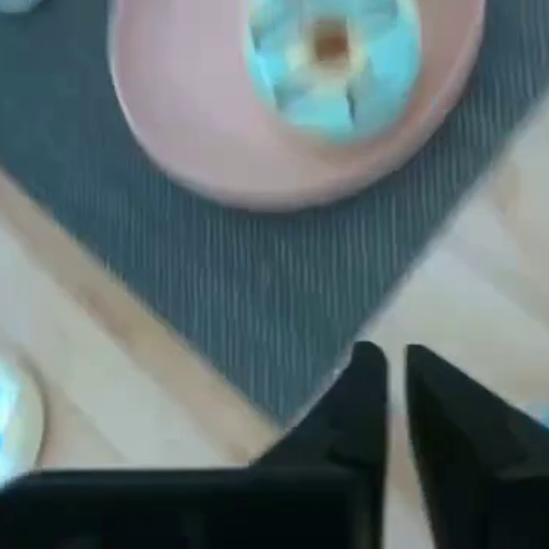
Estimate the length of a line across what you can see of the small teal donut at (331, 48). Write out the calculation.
Real size ≈ 7.8 cm
Opposite edges: (249, 72), (418, 72)
Apparent size = 418 − 249 = 169 px
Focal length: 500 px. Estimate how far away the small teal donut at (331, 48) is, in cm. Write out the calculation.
Depth = focal length × real size ÷ apparent size = 500 × 7.8 ÷ 169 = 23.1 cm
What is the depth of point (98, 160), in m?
0.293
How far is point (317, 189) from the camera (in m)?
0.232
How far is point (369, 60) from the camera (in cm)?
21.7
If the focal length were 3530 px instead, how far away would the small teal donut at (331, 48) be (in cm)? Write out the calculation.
Depth = focal length × real size ÷ apparent size = 3530 × 7.8 ÷ 169 = 162.9 cm
